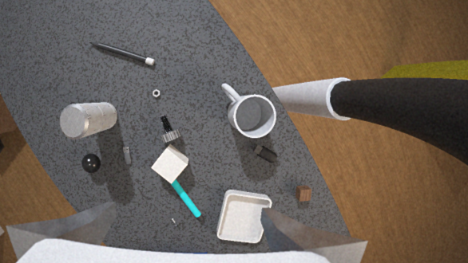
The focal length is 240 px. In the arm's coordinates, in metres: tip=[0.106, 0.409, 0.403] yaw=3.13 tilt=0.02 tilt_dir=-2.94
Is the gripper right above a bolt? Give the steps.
Bolt: pixel (168, 131)
Where the gripper would land: (196, 136)
Offset right in the picture ≈ -0.050 m
Offset up in the picture ≈ 0.012 m
Picture right, in the arm's axes = (cos(yaw), sin(yaw)) = (cos(3.13), sin(3.13)) = (-1.000, 0.012)
Picture up, in the arm's axes = (-sin(yaw), cos(yaw)) = (-0.012, -1.000)
Move = offset right × picture right + offset up × picture up = -0.050 × (-1.000, 0.012) + 0.012 × (-0.012, -1.000) = (0.050, -0.013) m
New position = tip + move = (0.106, 0.409) + (0.050, -0.013) = (0.156, 0.396) m
Length of the move = √(0.050² + (-0.013)²) = 0.052 m
Lined up (within 0.02 m)? 0.052 ≥ 0.02, so no
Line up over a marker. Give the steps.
Marker: pixel (187, 201)
Where the gripper would land: (196, 136)
Offset right in the picture ≈ -0.016 m
Offset up in the picture ≈ -0.128 m
Picture right, in the arm's axes = (cos(yaw), sin(yaw)) = (cos(3.13), sin(3.13)) = (-1.000, 0.012)
Picture up, in the arm's axes = (-sin(yaw), cos(yaw)) = (-0.012, -1.000)
Move = offset right × picture right + offset up × picture up = -0.016 × (-1.000, 0.012) + (-0.128) × (-0.012, -1.000) = (0.018, 0.128) m
New position = tip + move = (0.106, 0.409) + (0.018, 0.128) = (0.124, 0.537) m
Length of the move = √(0.018² + 0.128²) = 0.129 m
Lined up before the move (within 0.02 m)? 0.129 ≥ 0.02, so no
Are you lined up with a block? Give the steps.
Block: pixel (170, 163)
Where the gripper would land: (196, 136)
Offset right in the picture ≈ -0.045 m
Offset up in the picture ≈ -0.043 m
Picture right, in the arm's axes = (cos(yaw), sin(yaw)) = (cos(3.13), sin(3.13)) = (-1.000, 0.012)
Picture up, in the arm's axes = (-sin(yaw), cos(yaw)) = (-0.012, -1.000)
Move = offset right × picture right + offset up × picture up = -0.045 × (-1.000, 0.012) + (-0.043) × (-0.012, -1.000) = (0.046, 0.042) m
New position = tip + move = (0.106, 0.409) + (0.046, 0.042) = (0.152, 0.451) m
Length of the move = √(0.046² + 0.042²) = 0.062 m
Lined up (within 0.02 m)? 0.062 ≥ 0.02, so no
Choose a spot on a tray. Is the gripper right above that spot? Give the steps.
Tray: pixel (242, 216)
Where the gripper would land: (196, 136)
Offset right in the picture ≈ 0.101 m
Offset up in the picture ≈ -0.167 m
Picture right, in the arm's axes = (cos(yaw), sin(yaw)) = (cos(3.13), sin(3.13)) = (-1.000, 0.012)
Picture up, in the arm's axes = (-sin(yaw), cos(yaw)) = (-0.012, -1.000)
Move = offset right × picture right + offset up × picture up = 0.101 × (-1.000, 0.012) + (-0.167) × (-0.012, -1.000) = (-0.099, 0.168) m
New position = tip + move = (0.106, 0.409) + (-0.099, 0.168) = (0.007, 0.577) m
Length of the move = √((-0.099)² + 0.168²) = 0.195 m
Lined up (within 0.02 m)? 0.195 ≥ 0.02, so no
